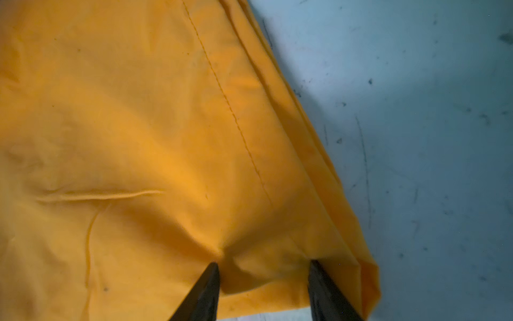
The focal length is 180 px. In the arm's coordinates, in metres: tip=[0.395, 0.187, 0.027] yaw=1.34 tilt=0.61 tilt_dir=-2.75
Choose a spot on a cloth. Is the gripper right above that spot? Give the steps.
Cloth: at (166, 167)
Spot straight below the gripper: (258, 269)
Offset right in the picture ≈ -0.052 m
Offset up in the picture ≈ 0.049 m
Picture right, in the arm's axes = (cos(yaw), sin(yaw)) = (cos(1.34), sin(1.34)) = (0.229, 0.973)
Picture up, in the arm's axes = (-sin(yaw), cos(yaw)) = (-0.973, 0.229)
Move = offset right × picture right + offset up × picture up = -0.052 × (0.229, 0.973) + 0.049 × (-0.973, 0.229) = (-0.060, -0.039) m
New position = tip + move = (0.395, 0.187) + (-0.060, -0.039) = (0.335, 0.148) m
Length of the move = √((-0.060)² + (-0.039)²) = 0.072 m
Lined up (within 0.02 m)? 0.072 ≥ 0.02, so no
